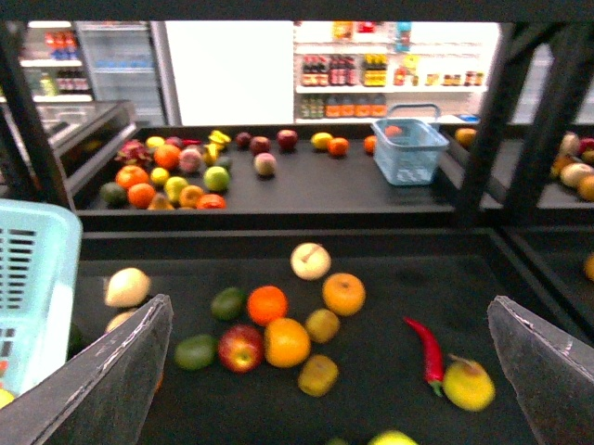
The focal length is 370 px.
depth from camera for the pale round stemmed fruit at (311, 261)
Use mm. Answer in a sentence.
The distance between the lens and the pale round stemmed fruit at (311, 261) is 905 millimetres.
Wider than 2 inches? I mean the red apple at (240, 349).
yep
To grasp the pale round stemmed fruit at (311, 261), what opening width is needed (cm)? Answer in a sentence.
The pale round stemmed fruit at (311, 261) is roughly 10.0 centimetres across.
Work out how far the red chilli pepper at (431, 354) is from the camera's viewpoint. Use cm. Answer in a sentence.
The z-distance from the camera to the red chilli pepper at (431, 354) is 70.6 centimetres.
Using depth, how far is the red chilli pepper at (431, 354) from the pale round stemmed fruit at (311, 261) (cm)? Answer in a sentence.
In the real scene, the red chilli pepper at (431, 354) and the pale round stemmed fruit at (311, 261) are separated by 33.8 centimetres, point to point.
